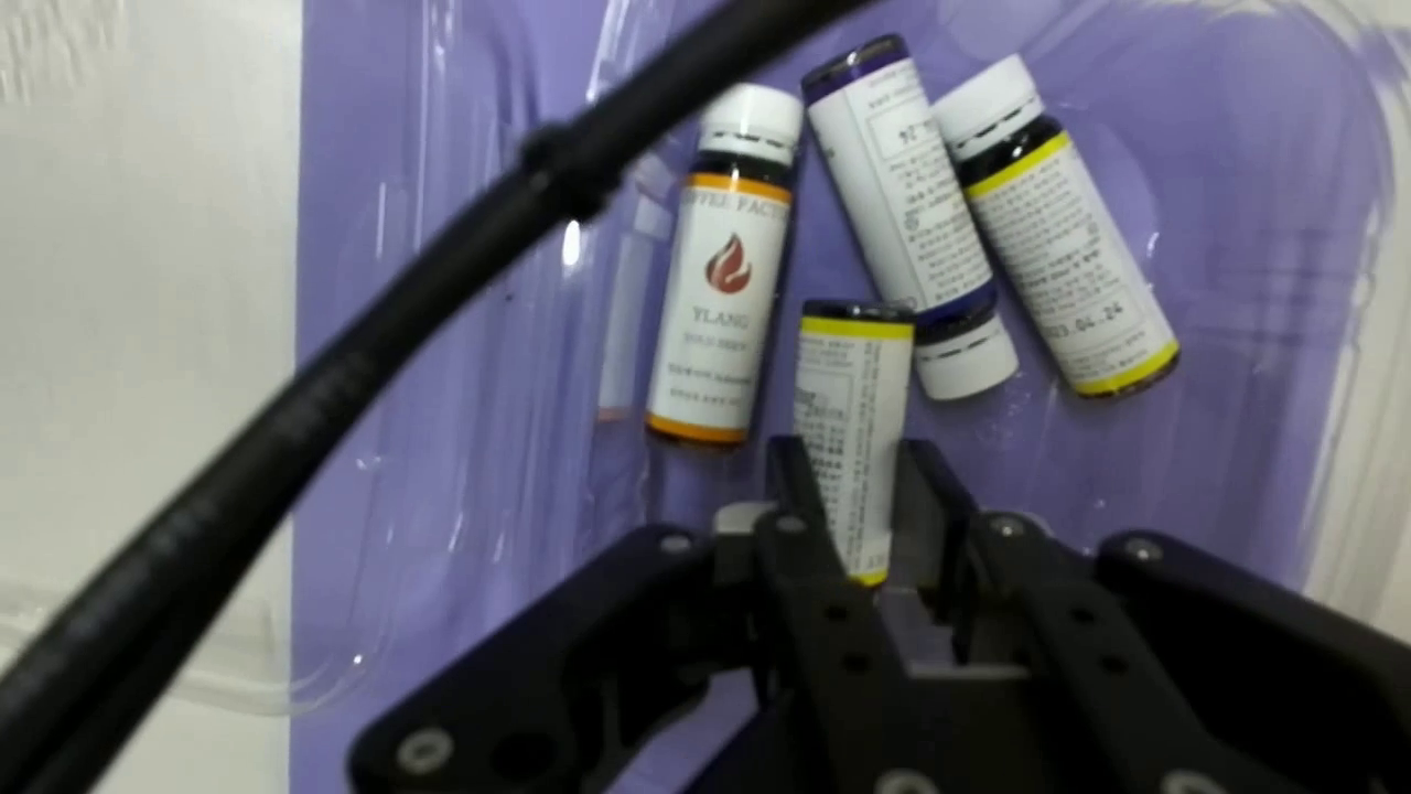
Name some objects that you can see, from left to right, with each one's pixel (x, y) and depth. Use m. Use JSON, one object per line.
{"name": "clear plastic container", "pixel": [149, 157], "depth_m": 0.183}
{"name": "clear plastic container", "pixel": [1253, 157], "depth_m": 0.195}

